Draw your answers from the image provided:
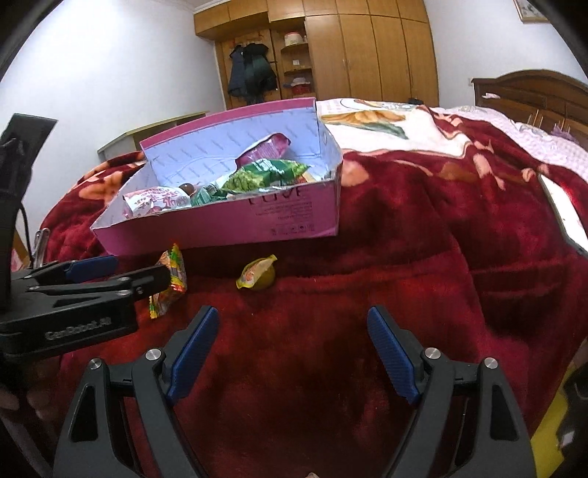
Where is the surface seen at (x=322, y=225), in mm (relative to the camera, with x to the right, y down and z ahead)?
(22, -18, 178)

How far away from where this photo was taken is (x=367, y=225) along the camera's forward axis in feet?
0.598

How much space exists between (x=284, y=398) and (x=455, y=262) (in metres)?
0.133

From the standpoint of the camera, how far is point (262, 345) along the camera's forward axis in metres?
0.126

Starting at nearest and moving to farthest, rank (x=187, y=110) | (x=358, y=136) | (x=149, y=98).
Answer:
(x=358, y=136)
(x=149, y=98)
(x=187, y=110)

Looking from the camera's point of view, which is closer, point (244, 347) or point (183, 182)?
point (244, 347)

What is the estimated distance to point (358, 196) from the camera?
208 mm

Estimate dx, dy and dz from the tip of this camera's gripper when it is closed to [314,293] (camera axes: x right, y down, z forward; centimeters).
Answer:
(1.2, -0.6, 2.1)

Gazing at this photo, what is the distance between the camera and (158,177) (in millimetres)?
314

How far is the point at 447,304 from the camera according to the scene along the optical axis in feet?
0.341

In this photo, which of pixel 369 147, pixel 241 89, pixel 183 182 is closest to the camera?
pixel 183 182

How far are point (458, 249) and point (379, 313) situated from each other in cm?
8.8

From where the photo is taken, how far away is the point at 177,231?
0.179 m

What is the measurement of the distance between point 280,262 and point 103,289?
0.130 m

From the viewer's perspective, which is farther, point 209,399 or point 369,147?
point 369,147

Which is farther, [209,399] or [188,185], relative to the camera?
[188,185]

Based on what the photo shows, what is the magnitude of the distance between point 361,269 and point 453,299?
0.071m

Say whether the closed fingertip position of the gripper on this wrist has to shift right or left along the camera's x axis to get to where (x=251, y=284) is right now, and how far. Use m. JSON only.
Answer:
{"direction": "left", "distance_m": 0.030}

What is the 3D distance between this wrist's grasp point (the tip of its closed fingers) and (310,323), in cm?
1.2

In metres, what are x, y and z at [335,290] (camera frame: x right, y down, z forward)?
(0.027, 0.029, 0.148)

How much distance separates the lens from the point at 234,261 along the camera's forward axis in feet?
0.615

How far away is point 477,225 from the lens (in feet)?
0.501

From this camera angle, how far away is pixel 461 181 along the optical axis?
0.220 meters

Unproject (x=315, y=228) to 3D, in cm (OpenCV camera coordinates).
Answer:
(1.7, -1.6, 17.9)

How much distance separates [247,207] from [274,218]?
0.072 feet

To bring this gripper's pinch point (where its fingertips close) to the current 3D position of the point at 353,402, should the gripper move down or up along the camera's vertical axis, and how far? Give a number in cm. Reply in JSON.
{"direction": "down", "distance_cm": 3.7}

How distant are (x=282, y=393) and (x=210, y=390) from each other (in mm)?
43
